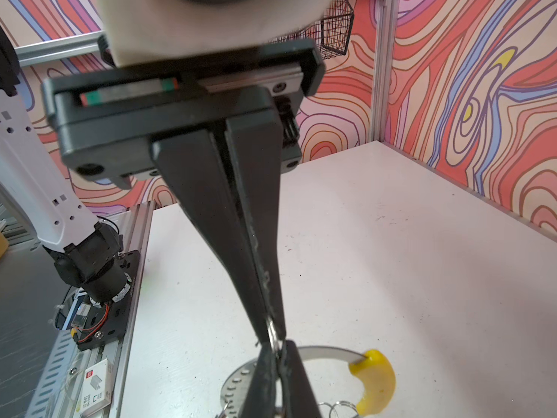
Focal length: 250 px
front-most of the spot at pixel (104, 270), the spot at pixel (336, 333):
The spot at pixel (336, 333).
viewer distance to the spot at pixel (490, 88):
0.505 m.
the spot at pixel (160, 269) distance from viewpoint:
0.508 m.
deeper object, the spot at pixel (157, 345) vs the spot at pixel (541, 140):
The spot at pixel (541, 140).
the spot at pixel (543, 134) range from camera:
0.444 m.
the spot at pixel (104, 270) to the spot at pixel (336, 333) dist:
0.391 m.
